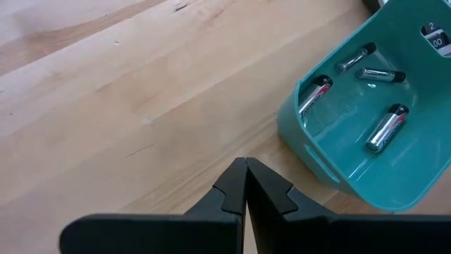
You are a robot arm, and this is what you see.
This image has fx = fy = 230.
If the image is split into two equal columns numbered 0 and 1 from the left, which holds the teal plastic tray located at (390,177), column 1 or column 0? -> Column 1.
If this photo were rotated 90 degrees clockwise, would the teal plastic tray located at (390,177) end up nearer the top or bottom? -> Bottom.
